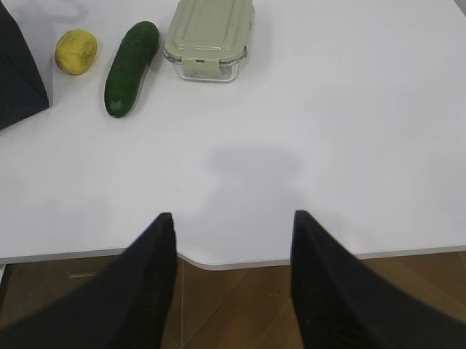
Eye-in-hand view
(1) sideways offset the cucumber near (x=131, y=67) vs gripper
(Unit: cm)
Solution: Left by 11.9 centimetres
(2) After going 19 centimetres forward, am I still short of the cucumber near (x=131, y=67)? Yes or no?
Solution: Yes
